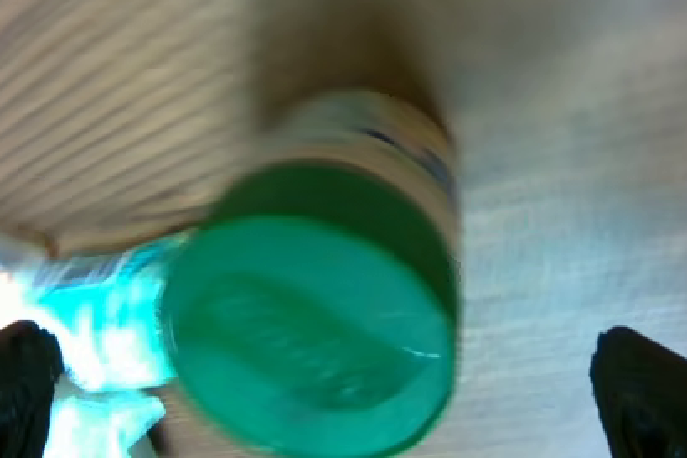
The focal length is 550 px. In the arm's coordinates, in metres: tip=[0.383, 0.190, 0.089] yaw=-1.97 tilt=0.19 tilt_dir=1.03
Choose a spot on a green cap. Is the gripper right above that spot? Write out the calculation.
Green cap: pixel (312, 306)
Going straight down, the gripper lands at: (344, 316)
Gap right in the image ≈ -0.006 m
Gap up in the image ≈ 0.002 m
Image right, in the arm's axes = (cos(yaw), sin(yaw)) = (cos(-1.97), sin(-1.97)) = (-0.389, -0.921)
Image up, in the arm's axes = (-sin(yaw), cos(yaw)) = (0.921, -0.389)
Move = gap right * image right + gap up * image up = -0.006 * (-0.389, -0.921) + 0.002 * (0.921, -0.389) = (0.004, 0.005) m
New position = tip + move = (0.383, 0.190) + (0.004, 0.005) = (0.387, 0.195) m
Length of the move = sqrt(0.004^2 + 0.005^2) = 0.006 m
Lined up (within 0.02 m)? 0.006 < 0.02, so yes
